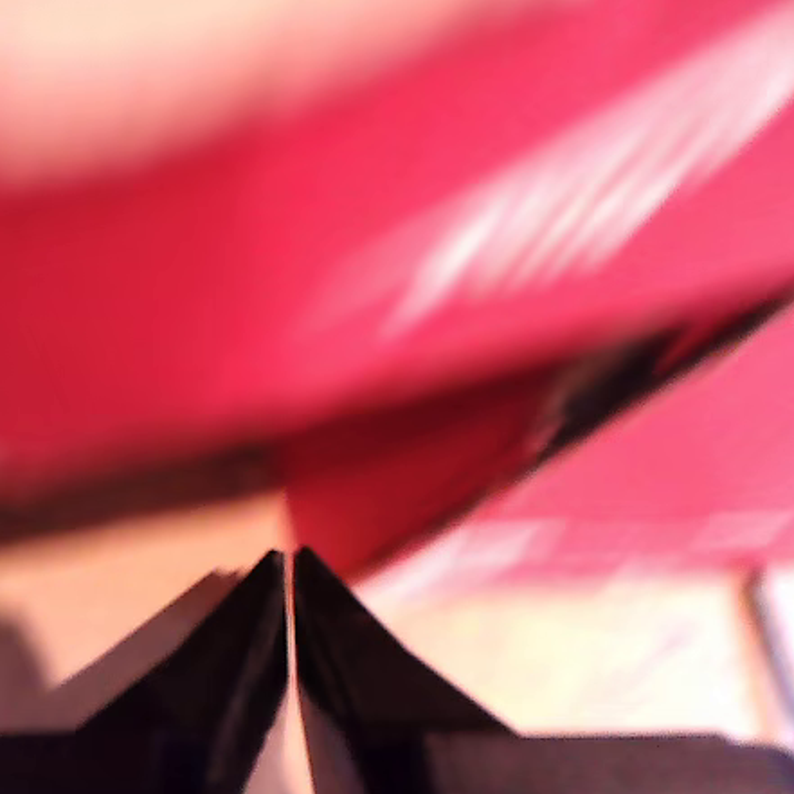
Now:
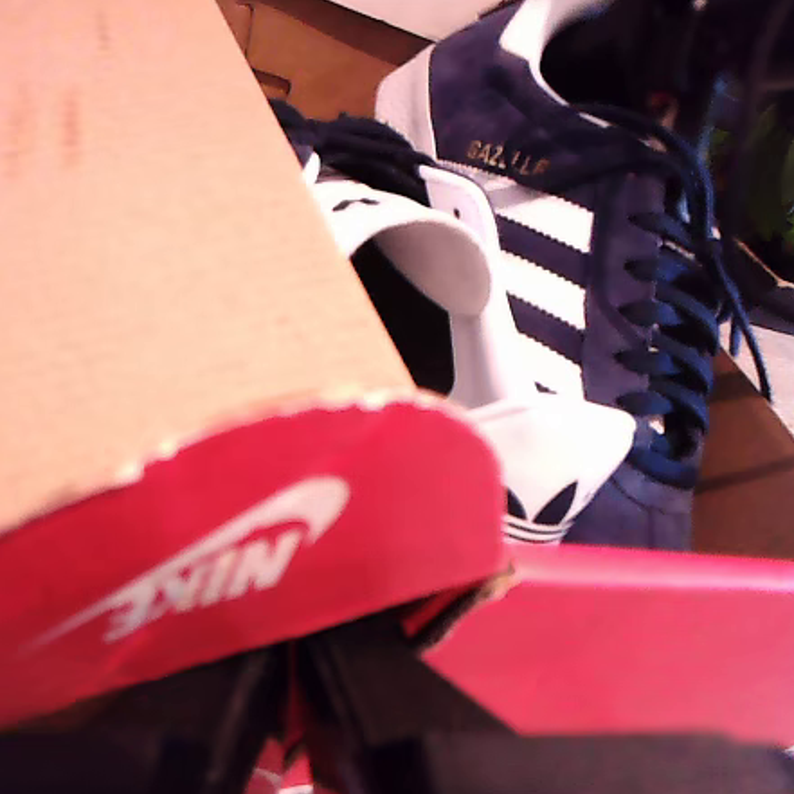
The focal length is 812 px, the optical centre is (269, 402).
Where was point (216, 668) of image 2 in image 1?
on the gripper
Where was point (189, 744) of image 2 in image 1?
on the gripper
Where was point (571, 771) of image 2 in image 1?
on the gripper
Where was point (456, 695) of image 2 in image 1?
on the gripper
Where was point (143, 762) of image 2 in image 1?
on the gripper
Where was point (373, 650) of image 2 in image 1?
on the gripper
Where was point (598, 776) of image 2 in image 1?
on the gripper
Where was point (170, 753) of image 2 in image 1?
on the gripper
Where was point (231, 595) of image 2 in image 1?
moved
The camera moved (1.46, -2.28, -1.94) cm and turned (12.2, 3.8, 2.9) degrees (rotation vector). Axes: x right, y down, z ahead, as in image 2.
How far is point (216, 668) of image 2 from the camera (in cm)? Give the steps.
In image 1: it moves with the camera, so can't triangulate
Depth by eye: about 9.2 cm
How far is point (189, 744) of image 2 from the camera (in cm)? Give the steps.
In image 1: it moves with the camera, so can't triangulate
Depth by eye: about 6.6 cm
